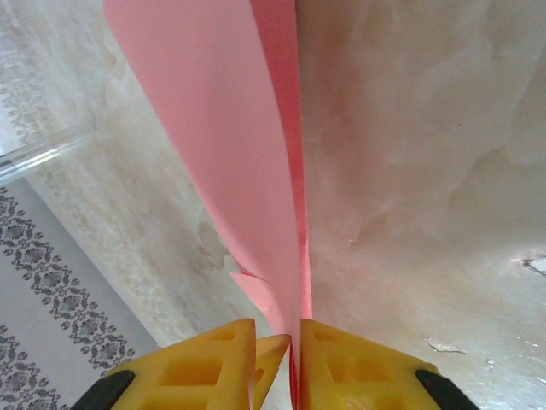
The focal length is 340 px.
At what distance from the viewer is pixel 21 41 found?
23.3 centimetres

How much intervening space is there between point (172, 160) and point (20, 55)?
0.603 feet

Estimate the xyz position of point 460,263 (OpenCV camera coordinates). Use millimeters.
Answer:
(51, 15, 90)

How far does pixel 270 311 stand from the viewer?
0.18 meters

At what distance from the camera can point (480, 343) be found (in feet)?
0.33

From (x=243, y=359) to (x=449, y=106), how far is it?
0.224ft

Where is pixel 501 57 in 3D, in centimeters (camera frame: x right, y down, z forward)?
(4.2, -2.8, 6.1)

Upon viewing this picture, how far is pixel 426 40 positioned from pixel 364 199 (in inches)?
1.81

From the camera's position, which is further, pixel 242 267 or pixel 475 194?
pixel 242 267

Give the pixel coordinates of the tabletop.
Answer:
(410, 170)

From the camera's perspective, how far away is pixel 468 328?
0.329 ft

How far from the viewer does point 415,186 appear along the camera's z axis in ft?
0.29

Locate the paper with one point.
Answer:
(213, 128)

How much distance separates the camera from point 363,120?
0.285 ft

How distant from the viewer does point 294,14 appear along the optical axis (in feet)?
0.27

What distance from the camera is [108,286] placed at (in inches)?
26.94

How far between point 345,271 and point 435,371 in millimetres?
62

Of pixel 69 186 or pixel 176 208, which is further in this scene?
pixel 69 186
